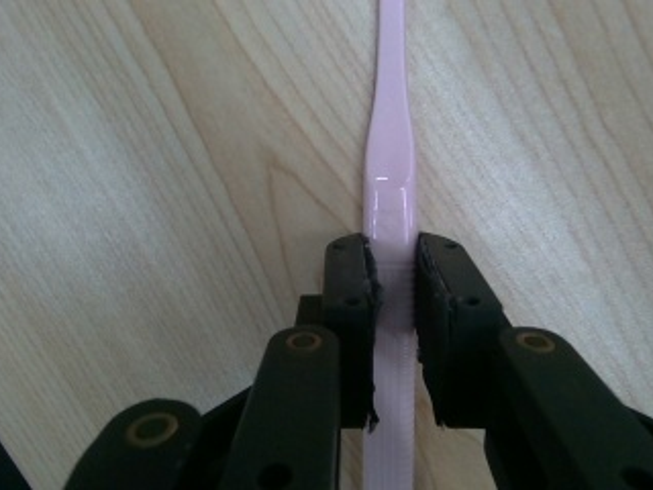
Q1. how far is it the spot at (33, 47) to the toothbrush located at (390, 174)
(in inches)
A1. 3.6 in.

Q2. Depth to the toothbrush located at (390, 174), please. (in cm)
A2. 10.7 cm.

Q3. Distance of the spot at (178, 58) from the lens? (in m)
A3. 0.109 m.

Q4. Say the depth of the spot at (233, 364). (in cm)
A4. 11.5 cm.

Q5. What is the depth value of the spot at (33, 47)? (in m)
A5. 0.111 m.

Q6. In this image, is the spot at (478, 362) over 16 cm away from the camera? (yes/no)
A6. No.

